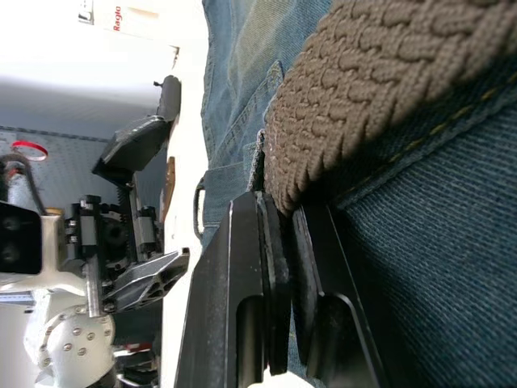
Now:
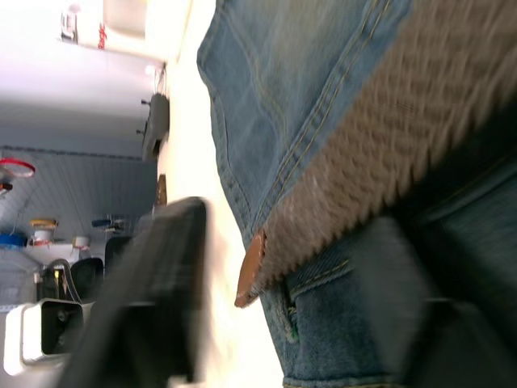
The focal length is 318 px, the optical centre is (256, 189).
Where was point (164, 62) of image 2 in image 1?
[177, 48]
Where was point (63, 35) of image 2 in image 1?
[80, 16]
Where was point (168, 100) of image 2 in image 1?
[180, 82]
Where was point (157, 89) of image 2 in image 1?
[171, 73]
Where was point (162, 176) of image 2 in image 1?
[172, 158]
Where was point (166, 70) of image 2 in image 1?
[179, 55]
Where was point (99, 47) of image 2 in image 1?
[115, 28]
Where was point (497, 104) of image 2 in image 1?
on the gripper
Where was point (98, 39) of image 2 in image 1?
[113, 21]
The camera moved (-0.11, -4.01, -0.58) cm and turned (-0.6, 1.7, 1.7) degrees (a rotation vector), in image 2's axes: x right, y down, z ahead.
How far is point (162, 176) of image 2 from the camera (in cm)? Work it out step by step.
Same point in image 1: (172, 158)
Lens distortion: small
Corrected for the turn = (172, 158) rotated by (0.6, -1.7, -1.7) degrees = (161, 157)
Parallax in y = 157 − 176 = -19 px
Pixels from centre = 157 − 189 = -32 px
Depth = (focal length × move down − pixels from centre × move ahead) / parallax = (318 × (-4.01) − (-32) × (-0.58)) / (-19) = (-1275.18 − 18.56) / (-19) = -1293.74 / (-19) = 68.1 cm
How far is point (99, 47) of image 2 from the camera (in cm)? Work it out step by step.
Same point in image 1: (115, 28)
Lens distortion: small
Corrected for the turn = (115, 28) rotated by (0.6, -1.7, -1.7) degrees = (98, 26)
Parallax in y = 26 − 47 = -21 px
Pixels from centre = 26 − 189 = -163 px
Depth = (focal length × move down − pixels from centre × move ahead) / parallax = (318 × (-4.01) − (-163) × (-0.58)) / (-21) = (-1275.18 − 94.54) / (-21) = -1369.72 / (-21) = 65.2 cm
